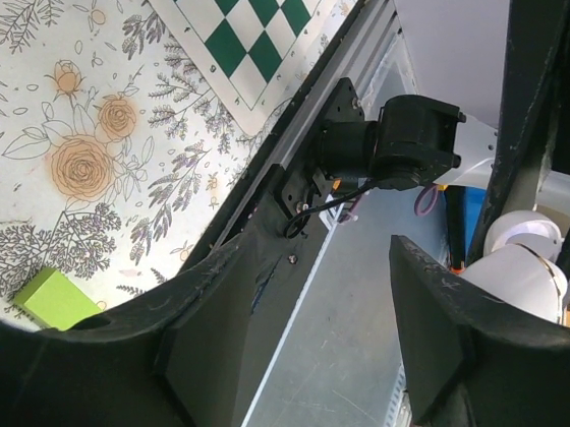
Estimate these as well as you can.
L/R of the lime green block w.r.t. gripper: left
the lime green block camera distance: 24.6 centimetres
